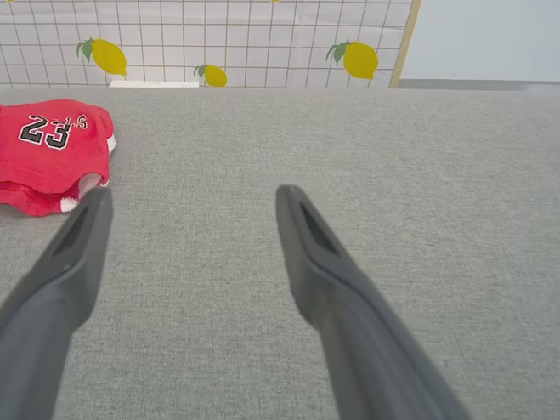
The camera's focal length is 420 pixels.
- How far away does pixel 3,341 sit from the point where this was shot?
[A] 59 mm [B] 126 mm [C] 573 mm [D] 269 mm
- A
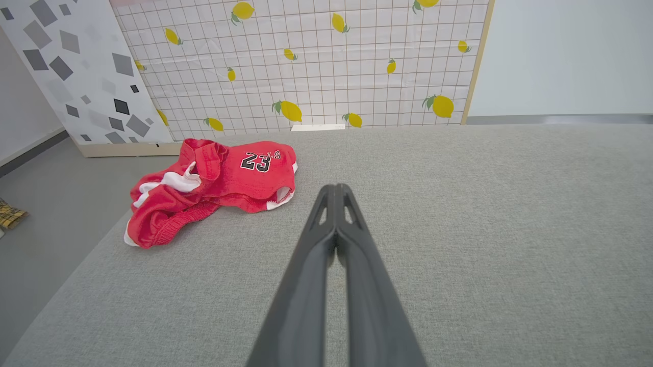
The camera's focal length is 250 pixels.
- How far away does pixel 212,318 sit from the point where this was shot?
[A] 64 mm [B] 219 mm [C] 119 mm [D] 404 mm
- B
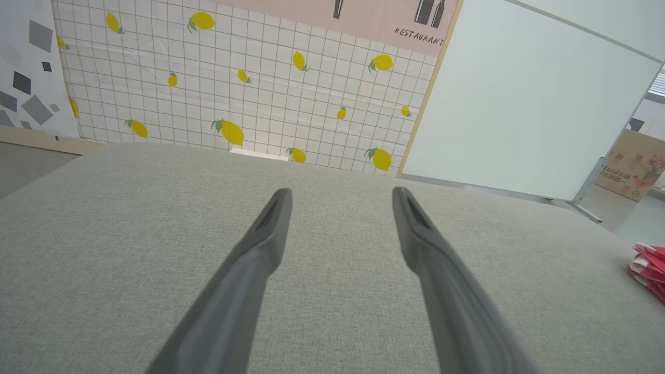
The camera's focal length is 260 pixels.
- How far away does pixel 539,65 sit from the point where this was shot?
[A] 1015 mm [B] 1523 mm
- A
